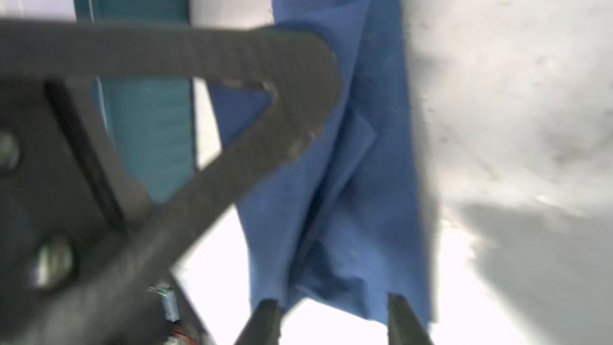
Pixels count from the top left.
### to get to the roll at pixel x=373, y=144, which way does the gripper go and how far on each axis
Right 2 centimetres; up 3 centimetres; forward 4 centimetres.

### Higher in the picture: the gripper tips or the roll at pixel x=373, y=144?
The roll at pixel x=373, y=144.

